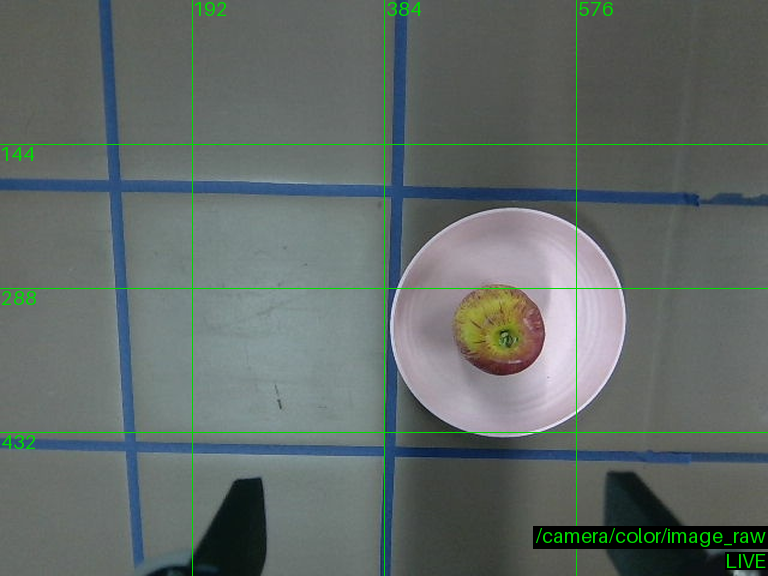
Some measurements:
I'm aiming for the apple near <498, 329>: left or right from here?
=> right
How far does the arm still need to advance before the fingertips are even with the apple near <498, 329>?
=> about 26.5cm
